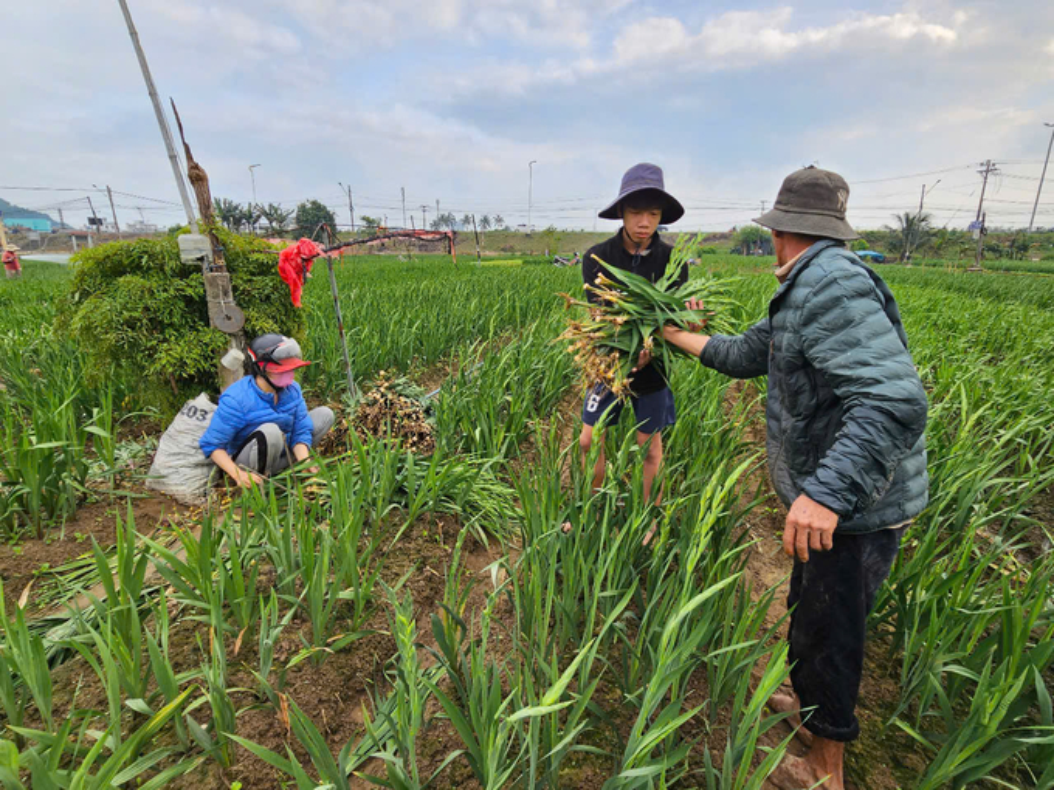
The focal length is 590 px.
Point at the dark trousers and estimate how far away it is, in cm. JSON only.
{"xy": [836, 626], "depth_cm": 177.6}
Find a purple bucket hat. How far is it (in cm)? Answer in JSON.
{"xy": [645, 185], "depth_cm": 261.5}
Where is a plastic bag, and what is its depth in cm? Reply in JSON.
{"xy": [185, 456], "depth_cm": 306.2}
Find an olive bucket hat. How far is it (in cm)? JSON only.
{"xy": [811, 205], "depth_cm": 178.9}
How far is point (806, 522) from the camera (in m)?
1.619
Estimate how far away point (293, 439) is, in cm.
329.2
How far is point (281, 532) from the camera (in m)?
2.121
